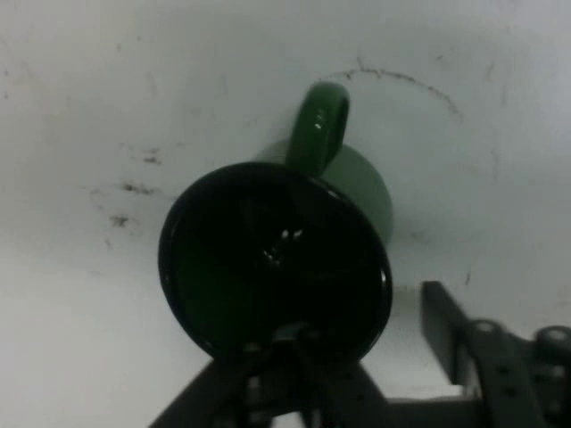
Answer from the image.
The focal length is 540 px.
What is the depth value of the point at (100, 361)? 36.1 centimeters
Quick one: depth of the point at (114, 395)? 36.9 centimeters
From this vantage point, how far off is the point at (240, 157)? 27.6 centimeters
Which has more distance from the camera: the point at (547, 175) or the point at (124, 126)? the point at (124, 126)
